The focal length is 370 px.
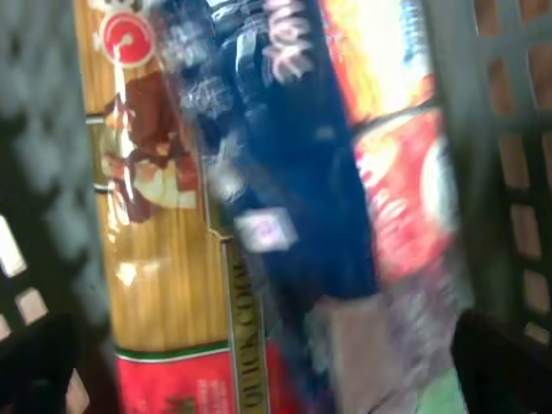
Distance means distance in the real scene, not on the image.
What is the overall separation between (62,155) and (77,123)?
18 mm

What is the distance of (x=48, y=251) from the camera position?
0.181 m

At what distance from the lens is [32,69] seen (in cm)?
17.5

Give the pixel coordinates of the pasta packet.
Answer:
(161, 230)

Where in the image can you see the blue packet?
[282,150]

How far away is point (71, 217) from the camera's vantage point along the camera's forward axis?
190 mm

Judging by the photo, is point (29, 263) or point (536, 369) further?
point (29, 263)

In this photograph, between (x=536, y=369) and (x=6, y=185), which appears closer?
(x=536, y=369)

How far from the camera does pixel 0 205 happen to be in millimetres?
161

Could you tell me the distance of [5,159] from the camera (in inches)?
6.70

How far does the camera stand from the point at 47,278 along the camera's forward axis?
17.5 centimetres

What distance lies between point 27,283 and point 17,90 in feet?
0.304

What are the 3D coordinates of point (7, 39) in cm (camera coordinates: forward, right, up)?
(17.2, -12.7, 7.9)

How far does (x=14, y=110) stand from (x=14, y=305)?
93 millimetres

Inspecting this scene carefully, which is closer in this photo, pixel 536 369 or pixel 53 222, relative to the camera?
pixel 536 369

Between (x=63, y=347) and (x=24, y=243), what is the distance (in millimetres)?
104

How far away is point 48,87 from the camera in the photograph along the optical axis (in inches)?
6.99

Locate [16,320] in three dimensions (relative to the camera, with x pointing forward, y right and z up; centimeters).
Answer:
(15.3, -10.9, -4.8)

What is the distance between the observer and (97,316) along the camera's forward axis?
0.195 m
